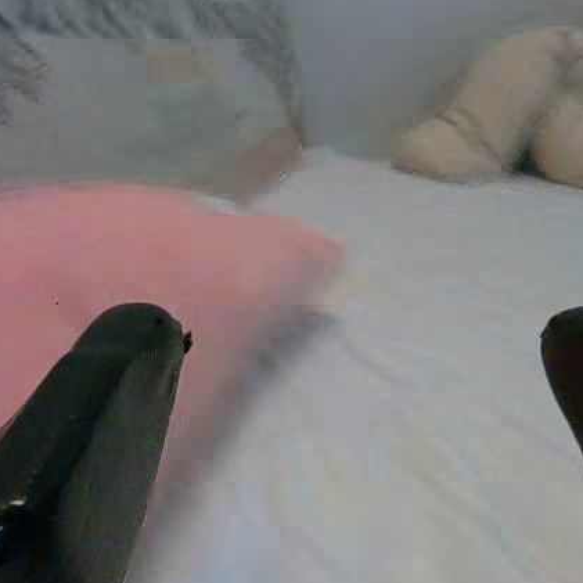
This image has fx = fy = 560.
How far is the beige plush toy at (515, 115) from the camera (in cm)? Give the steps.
Actual size ≈ 21.9 cm
Edge pixels: (514, 161), (518, 35)
Apparent size = √((518 − 514)² + (161 − 35)²) = 126 px
Depth = focal length × actual size ÷ apparent size = 560 × 21.9 ÷ 126 = 97.3 cm
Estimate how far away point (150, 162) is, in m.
0.636
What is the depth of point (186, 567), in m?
0.265
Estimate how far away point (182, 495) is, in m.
0.304
